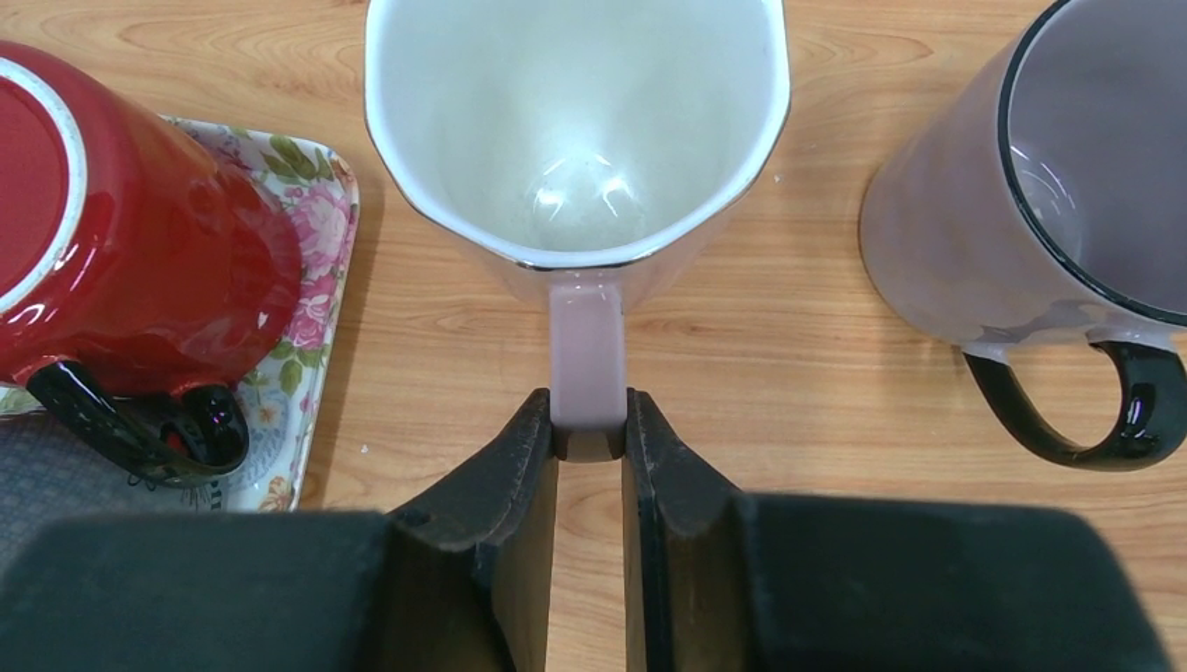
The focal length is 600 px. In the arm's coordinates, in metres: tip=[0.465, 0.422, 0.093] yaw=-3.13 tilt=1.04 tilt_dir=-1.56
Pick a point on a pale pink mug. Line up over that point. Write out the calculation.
Pale pink mug: pixel (574, 118)
Where the gripper would land: (563, 405)
Gap right in the picture ≈ 0.002 m
Gap up in the picture ≈ 0.082 m
Picture right, in the arm's axes = (cos(yaw), sin(yaw)) = (cos(-3.13), sin(-3.13)) = (-1.000, -0.012)
Picture up, in the arm's axes = (-sin(yaw), cos(yaw)) = (0.012, -1.000)
Move = gap right × picture right + gap up × picture up = 0.002 × (-1.000, -0.012) + 0.082 × (0.012, -1.000) = (-0.001, -0.082) m
Target = tip + move = (0.465, 0.422) + (-0.001, -0.082) = (0.464, 0.340) m
Distance to move = √((-0.001)² + (-0.082)²) = 0.082 m
Lined up before moving (within 0.02 m)? 0.082 ≥ 0.02, so no
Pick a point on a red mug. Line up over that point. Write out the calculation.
Red mug: pixel (150, 248)
Where the gripper would land: (563, 405)
Gap right in the picture ≈ -0.103 m
Gap up in the picture ≈ 0.038 m
Picture right, in the arm's axes = (cos(yaw), sin(yaw)) = (cos(-3.13), sin(-3.13)) = (-1.000, -0.012)
Picture up, in the arm's axes = (-sin(yaw), cos(yaw)) = (0.012, -1.000)
Move = gap right × picture right + gap up × picture up = -0.103 × (-1.000, -0.012) + 0.038 × (0.012, -1.000) = (0.103, -0.037) m
Target = tip + move = (0.465, 0.422) + (0.103, -0.037) = (0.568, 0.385) m
Distance to move = √(0.103² + (-0.037)²) = 0.109 m
Lined up before moving (within 0.02 m)? 0.109 ≥ 0.02, so no
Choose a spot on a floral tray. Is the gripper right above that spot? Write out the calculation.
Floral tray: pixel (59, 482)
Where the gripper would land: (563, 405)
Gap right in the picture ≈ -0.129 m
Gap up in the picture ≈ -0.020 m
Picture right, in the arm's axes = (cos(yaw), sin(yaw)) = (cos(-3.13), sin(-3.13)) = (-1.000, -0.012)
Picture up, in the arm's axes = (-sin(yaw), cos(yaw)) = (0.012, -1.000)
Move = gap right × picture right + gap up × picture up = -0.129 × (-1.000, -0.012) + (-0.020) × (0.012, -1.000) = (0.129, 0.022) m
Target = tip + move = (0.465, 0.422) + (0.129, 0.022) = (0.594, 0.444) m
Distance to move = √(0.129² + 0.022²) = 0.131 m
Lined up (within 0.02 m)? 0.131 ≥ 0.02, so no
